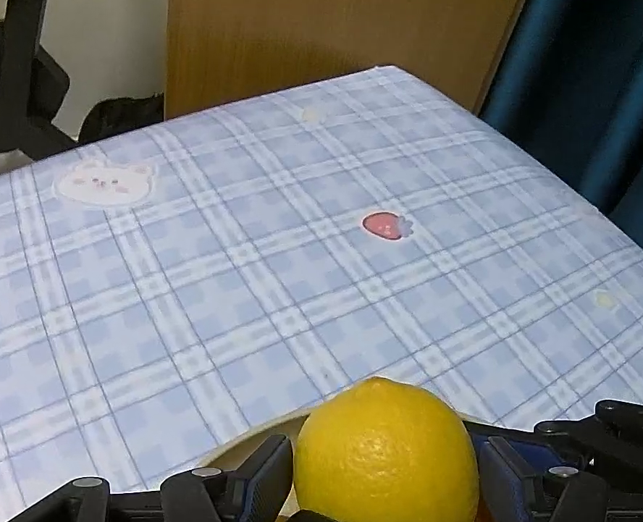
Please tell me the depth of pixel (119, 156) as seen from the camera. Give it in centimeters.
31.5cm.
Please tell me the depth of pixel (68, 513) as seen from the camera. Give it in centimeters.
8.1cm.
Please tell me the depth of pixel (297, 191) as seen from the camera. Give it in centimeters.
31.1cm.
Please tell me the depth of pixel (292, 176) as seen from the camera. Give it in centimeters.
32.1cm.
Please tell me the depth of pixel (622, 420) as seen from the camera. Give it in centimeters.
14.1cm.
